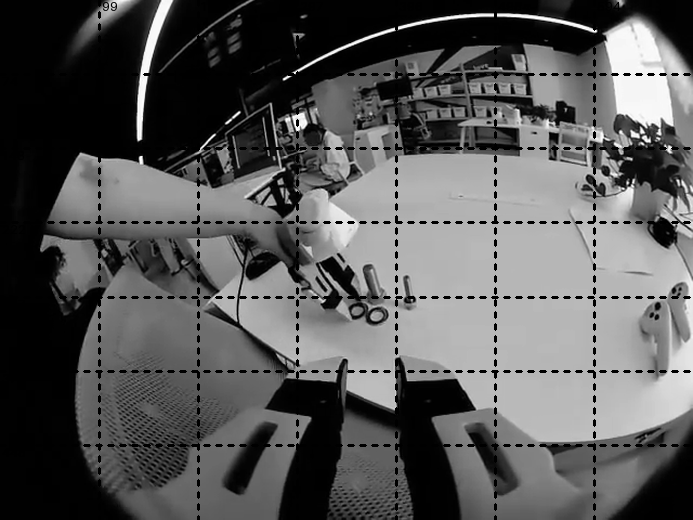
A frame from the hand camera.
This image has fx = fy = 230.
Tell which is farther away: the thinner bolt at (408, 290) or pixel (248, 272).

pixel (248, 272)

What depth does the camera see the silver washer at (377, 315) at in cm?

35.1

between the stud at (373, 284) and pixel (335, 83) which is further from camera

pixel (335, 83)

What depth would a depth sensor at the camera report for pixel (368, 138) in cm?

318.7

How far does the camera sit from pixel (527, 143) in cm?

192.8

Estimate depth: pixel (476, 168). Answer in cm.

81.2

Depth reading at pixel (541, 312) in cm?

25.9

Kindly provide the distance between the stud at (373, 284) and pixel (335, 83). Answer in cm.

599.9

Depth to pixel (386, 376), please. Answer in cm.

26.4

